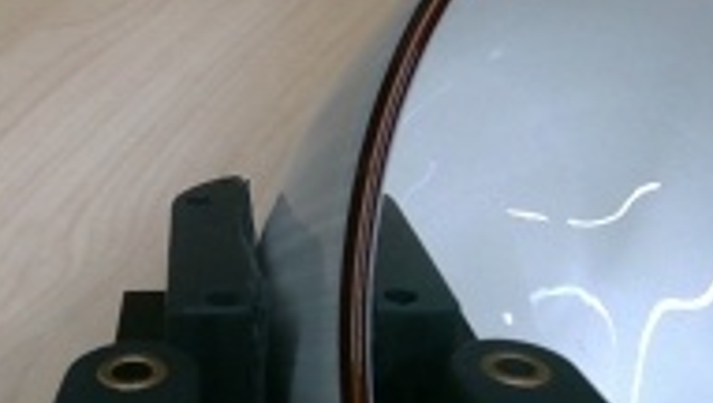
the spot at pixel (617, 225) camera depth ... 17.5 cm
the spot at pixel (457, 87) camera depth ... 15.1 cm
the spot at pixel (517, 386) camera depth ... 7.7 cm
